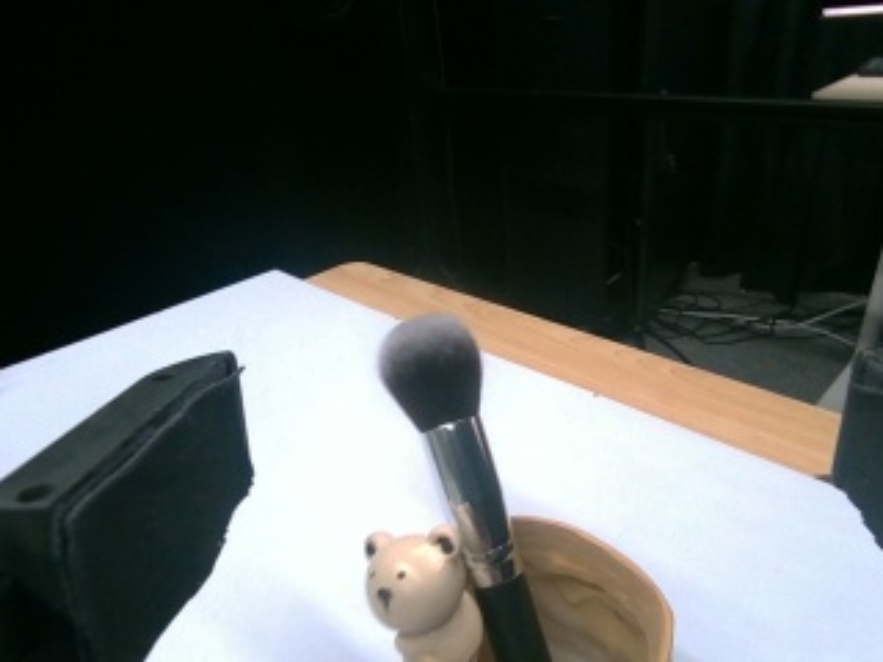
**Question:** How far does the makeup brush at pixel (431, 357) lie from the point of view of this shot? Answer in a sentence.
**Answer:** From the viewpoint of this photo, the makeup brush at pixel (431, 357) is 18.5 centimetres away.

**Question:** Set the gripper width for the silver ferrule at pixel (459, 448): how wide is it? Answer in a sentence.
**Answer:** The width across the silver ferrule at pixel (459, 448) works out to 1.6 centimetres.

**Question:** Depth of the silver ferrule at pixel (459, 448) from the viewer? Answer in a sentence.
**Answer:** From where the picture was taken, the silver ferrule at pixel (459, 448) is about 18.1 centimetres away.

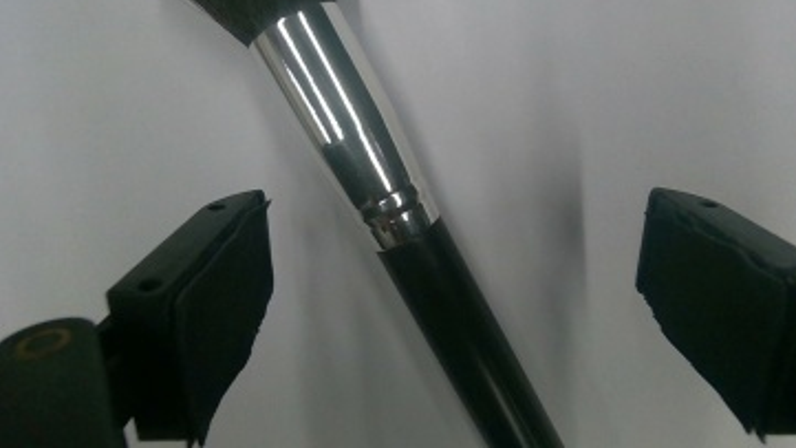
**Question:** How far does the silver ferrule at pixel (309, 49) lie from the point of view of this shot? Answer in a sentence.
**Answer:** From the viewpoint of this photo, the silver ferrule at pixel (309, 49) is 9.7 centimetres away.

